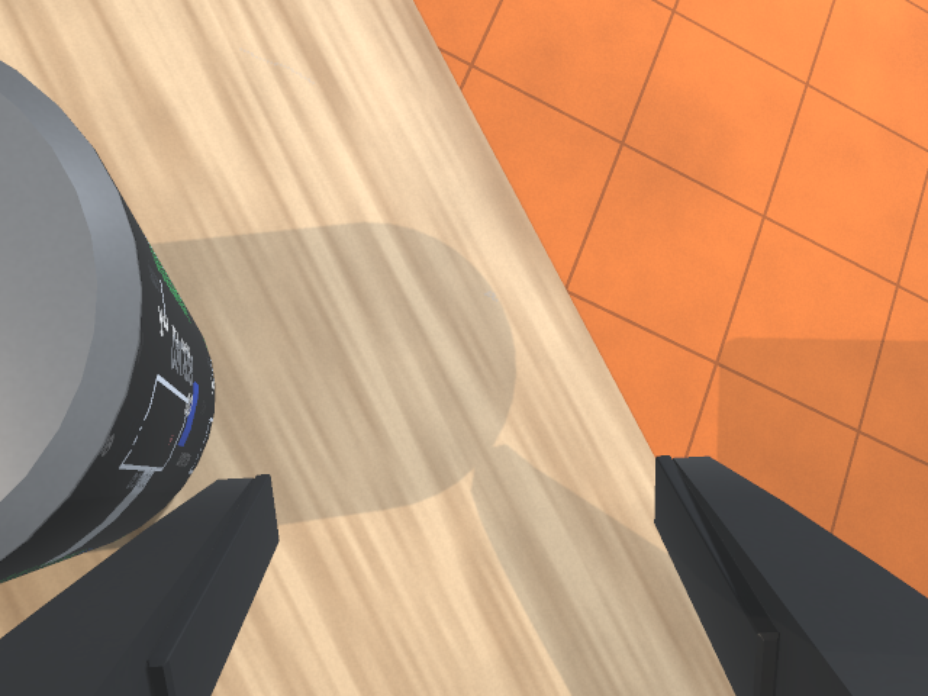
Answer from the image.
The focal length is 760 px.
Question: For a straight-on approach to the surface at [473, 651], what lateral and vertical repositioning does the gripper need first (m)?
Answer: Right by 0.002 m; down by 0.077 m

Question: For a straight-on approach to the surface at [505, 97], what lateral and vertical repositioning does the gripper need first (m)?
Answer: Right by 0.012 m; up by 0.063 m

Question: For a straight-on approach to the surface at [574, 270], what lateral and vertical repositioning does the gripper need first (m)?
Answer: Right by 0.033 m; up by 0.014 m

Question: tcp to the surface at [505, 97] along the approach axis, how far
[m]
Answer: 0.135 m

Question: Where along the depth axis is the surface at [473, 651], counting from the camera (m)?
Answer: 0.198 m

